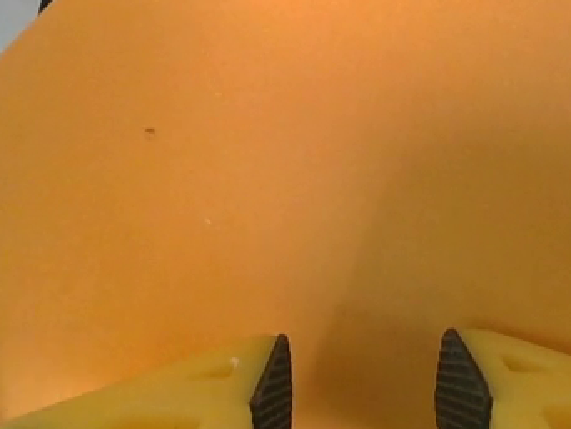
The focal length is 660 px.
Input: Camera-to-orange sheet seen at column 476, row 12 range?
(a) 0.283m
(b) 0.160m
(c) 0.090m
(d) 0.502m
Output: c
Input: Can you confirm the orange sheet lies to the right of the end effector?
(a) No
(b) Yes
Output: b
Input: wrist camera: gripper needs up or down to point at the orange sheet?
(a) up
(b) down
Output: a
